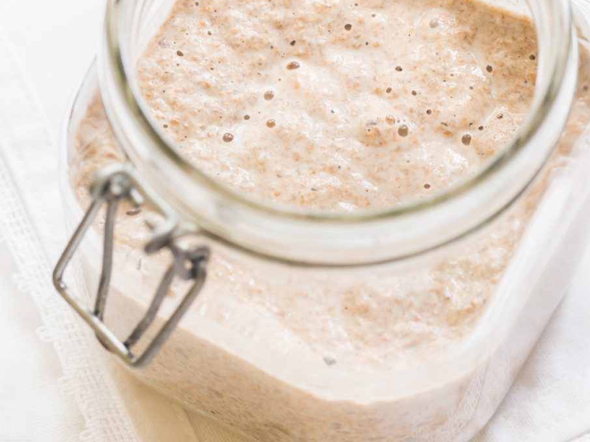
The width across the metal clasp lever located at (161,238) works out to 3 cm.
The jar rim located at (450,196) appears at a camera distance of 24 cm.
